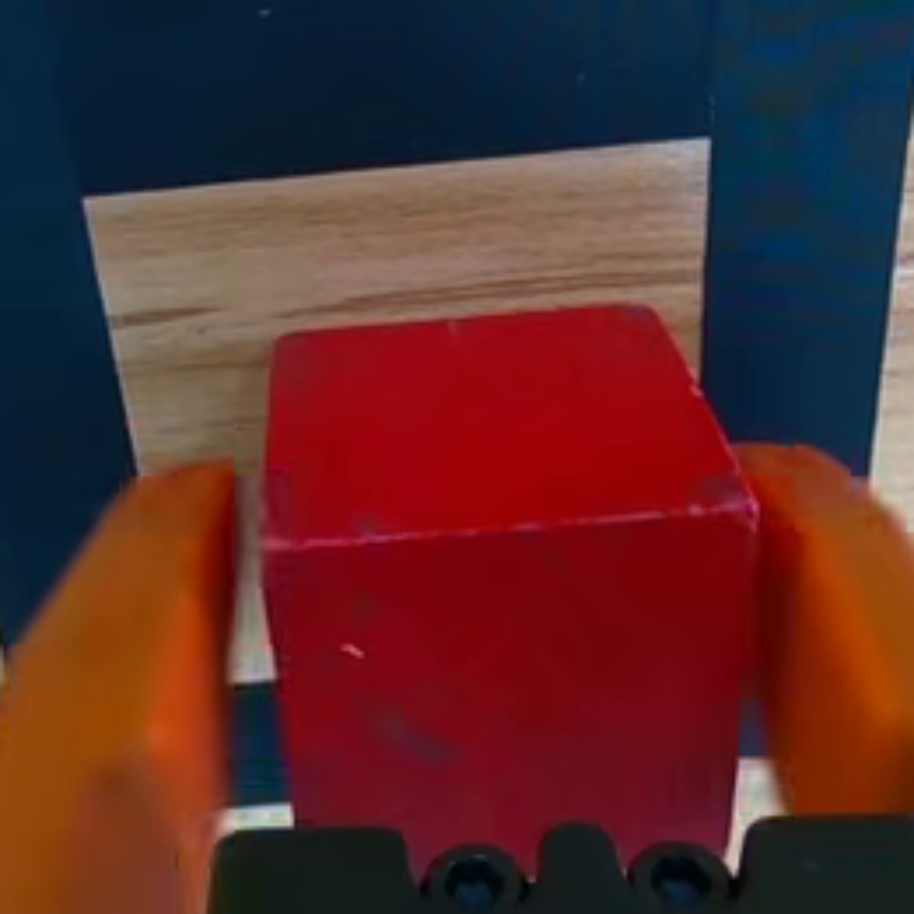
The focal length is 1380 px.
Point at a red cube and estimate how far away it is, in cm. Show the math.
Location: (509, 506)
Edges: (267, 588), (751, 588)
Span in pixels = 751 - 267 = 484 px
Actual span ≈ 4.0 cm
Depth = focal length * actual span / span in pixels = 1380 * 4.0 / 484 = 11.4 cm
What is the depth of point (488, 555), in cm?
11.0
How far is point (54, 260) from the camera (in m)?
0.139
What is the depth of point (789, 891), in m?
0.075
